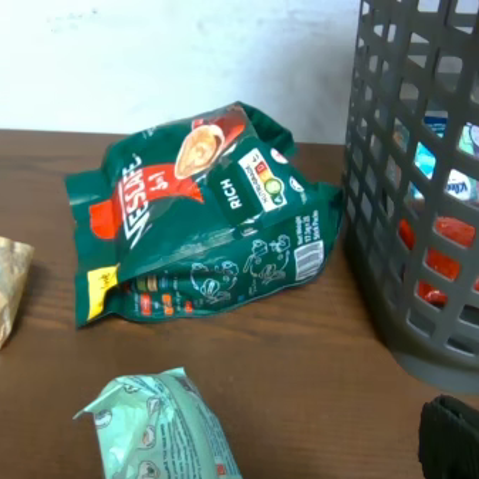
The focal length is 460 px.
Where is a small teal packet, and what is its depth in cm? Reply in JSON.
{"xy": [171, 471], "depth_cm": 20.1}
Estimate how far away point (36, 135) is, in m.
0.603
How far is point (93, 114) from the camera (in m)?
0.602
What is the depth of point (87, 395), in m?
0.285
